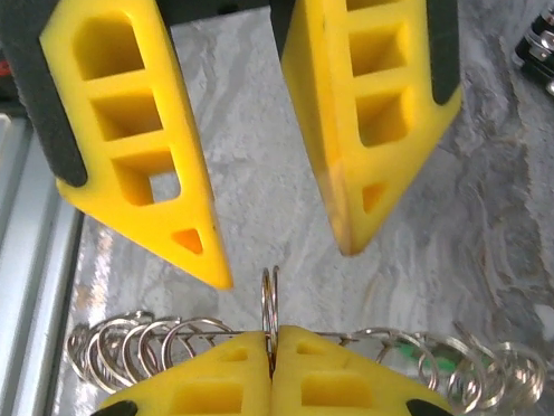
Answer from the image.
Q1. Camera distance of the spot at pixel (x=295, y=356) (mm)? Use a full sentence.
A1. The spot at pixel (x=295, y=356) appears at a camera distance of 80 millimeters.

Q2. please estimate depth for the spot at pixel (x=354, y=221)
I need it in mm. Use a full sentence.
A2. Looking through the camera, the spot at pixel (x=354, y=221) is about 89 millimeters away.

Q3. Tell me the distance from the camera to the spot at pixel (x=541, y=410). I need it in mm. Use a full sentence.
A3. The camera is separated from the spot at pixel (x=541, y=410) by 251 millimeters.

Q4. Is the gap between the camera and the spot at pixel (x=306, y=25) smaller than 60 millimeters?
A4. No.

Q5. Range to the spot at pixel (x=383, y=260) (mm)? Use a full sentence.
A5. The image puts the spot at pixel (x=383, y=260) at a depth of 284 millimeters.

